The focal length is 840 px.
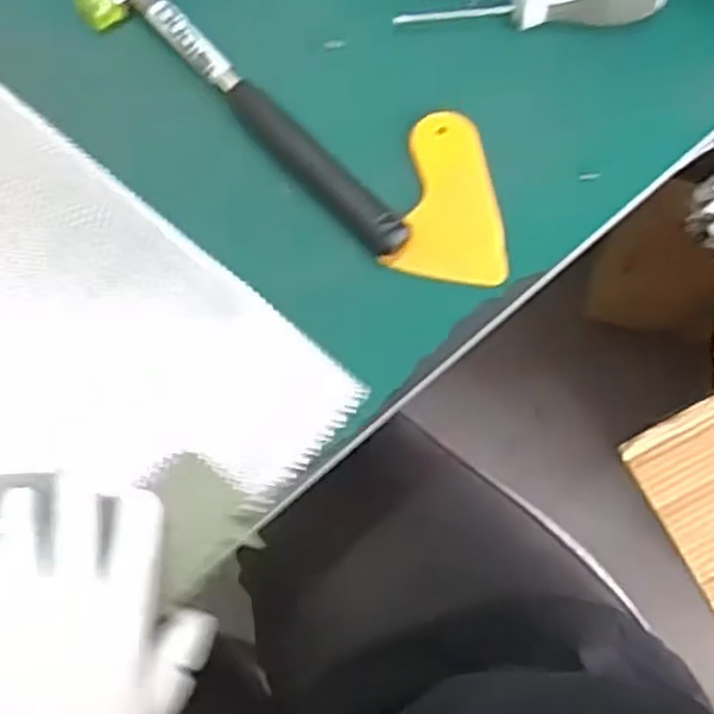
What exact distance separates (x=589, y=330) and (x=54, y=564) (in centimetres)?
90.2

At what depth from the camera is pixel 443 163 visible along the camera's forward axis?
1.633 feet

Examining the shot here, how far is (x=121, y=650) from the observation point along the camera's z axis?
0.378 m

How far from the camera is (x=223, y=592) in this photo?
67.5cm

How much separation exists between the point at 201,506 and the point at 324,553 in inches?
6.61

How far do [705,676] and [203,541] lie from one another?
0.991 metres

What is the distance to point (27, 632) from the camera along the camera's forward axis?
1.245 ft

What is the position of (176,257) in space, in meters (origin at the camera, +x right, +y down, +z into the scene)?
(-0.104, -0.057, 0.485)

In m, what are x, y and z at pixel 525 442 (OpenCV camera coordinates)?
(0.247, 0.127, 1.233)

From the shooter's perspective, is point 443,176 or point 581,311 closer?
point 443,176

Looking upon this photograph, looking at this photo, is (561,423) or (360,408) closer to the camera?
(360,408)

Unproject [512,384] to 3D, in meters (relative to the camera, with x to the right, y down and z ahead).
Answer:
(0.227, 0.041, 1.231)

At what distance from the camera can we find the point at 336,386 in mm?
462

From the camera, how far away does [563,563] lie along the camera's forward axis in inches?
23.88

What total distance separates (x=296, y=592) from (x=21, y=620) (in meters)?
0.231

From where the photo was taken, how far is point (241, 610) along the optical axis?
664 mm

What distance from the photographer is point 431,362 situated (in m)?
0.465

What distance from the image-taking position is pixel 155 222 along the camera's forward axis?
48.8 cm

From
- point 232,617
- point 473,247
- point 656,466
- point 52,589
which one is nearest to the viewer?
point 52,589

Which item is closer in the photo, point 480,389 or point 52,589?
point 52,589

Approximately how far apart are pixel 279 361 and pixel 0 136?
8.33 inches

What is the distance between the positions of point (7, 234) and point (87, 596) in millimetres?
219

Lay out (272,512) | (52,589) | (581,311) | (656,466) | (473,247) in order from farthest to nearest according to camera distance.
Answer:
(581,311)
(656,466)
(473,247)
(272,512)
(52,589)
